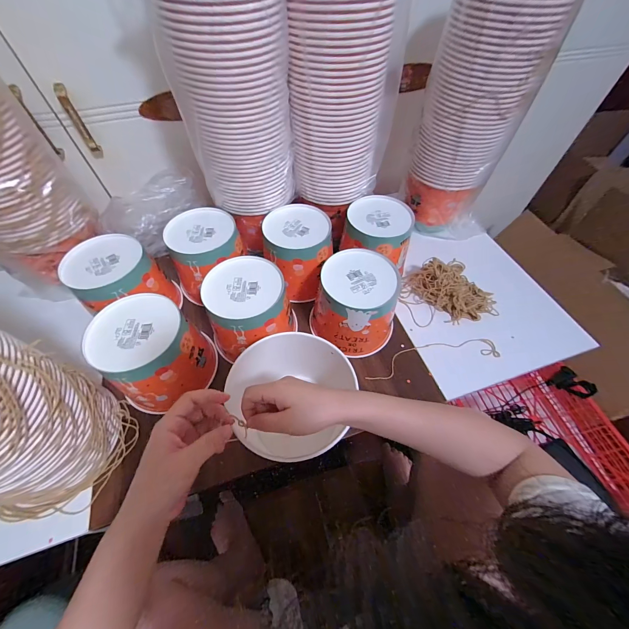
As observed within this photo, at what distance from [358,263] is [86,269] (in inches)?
18.28

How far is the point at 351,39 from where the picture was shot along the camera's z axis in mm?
378

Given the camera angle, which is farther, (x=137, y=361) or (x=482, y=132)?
(x=482, y=132)

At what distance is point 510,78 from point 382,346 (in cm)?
48.0

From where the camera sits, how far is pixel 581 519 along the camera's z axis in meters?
0.232

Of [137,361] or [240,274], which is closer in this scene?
[137,361]

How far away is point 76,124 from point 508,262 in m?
0.957

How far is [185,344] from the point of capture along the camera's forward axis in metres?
0.414

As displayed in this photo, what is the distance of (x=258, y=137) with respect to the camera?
0.437m

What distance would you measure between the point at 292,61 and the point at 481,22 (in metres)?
0.278

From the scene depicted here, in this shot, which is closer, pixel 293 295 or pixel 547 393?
pixel 293 295

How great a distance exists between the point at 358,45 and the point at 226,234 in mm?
344

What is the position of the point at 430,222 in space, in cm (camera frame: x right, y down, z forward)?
(28.6, -22.7, 68.5)

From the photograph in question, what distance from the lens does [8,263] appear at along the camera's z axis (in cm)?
50.6

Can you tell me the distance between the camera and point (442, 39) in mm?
471

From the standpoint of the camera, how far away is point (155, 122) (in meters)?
0.536

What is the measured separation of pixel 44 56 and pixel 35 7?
0.056m

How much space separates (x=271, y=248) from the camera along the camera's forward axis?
0.514 metres

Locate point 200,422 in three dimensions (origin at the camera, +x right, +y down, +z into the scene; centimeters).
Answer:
(-12.0, 11.3, 29.2)

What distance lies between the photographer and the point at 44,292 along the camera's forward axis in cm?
56.0

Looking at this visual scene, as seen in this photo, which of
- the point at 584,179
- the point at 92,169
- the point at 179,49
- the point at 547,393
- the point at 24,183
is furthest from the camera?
the point at 584,179

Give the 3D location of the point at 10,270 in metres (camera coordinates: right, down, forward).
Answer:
(-0.565, -0.082, 0.517)

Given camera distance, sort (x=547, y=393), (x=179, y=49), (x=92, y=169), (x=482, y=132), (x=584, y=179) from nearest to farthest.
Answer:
(x=179, y=49), (x=482, y=132), (x=92, y=169), (x=547, y=393), (x=584, y=179)
